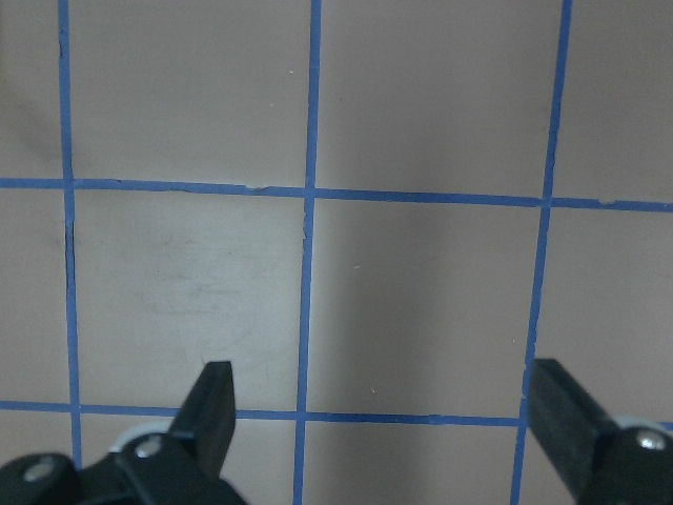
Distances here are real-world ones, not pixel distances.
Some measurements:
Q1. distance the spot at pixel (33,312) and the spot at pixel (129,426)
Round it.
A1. My estimate is 6 inches.

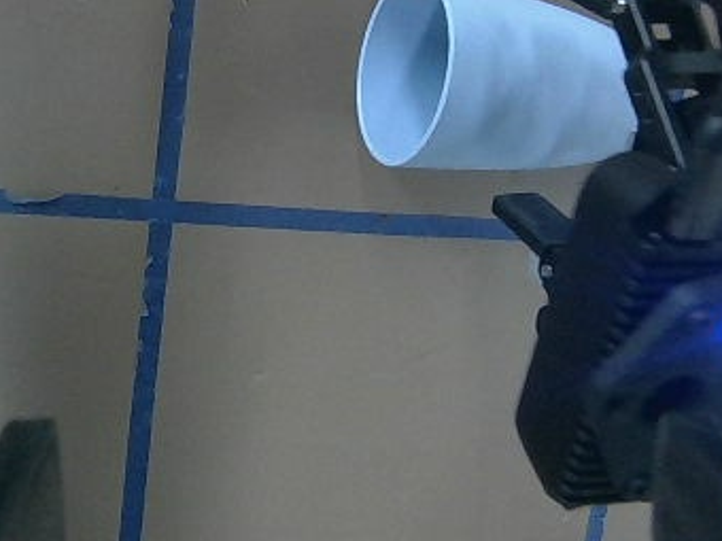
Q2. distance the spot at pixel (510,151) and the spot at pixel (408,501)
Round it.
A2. My estimate is 7 inches.

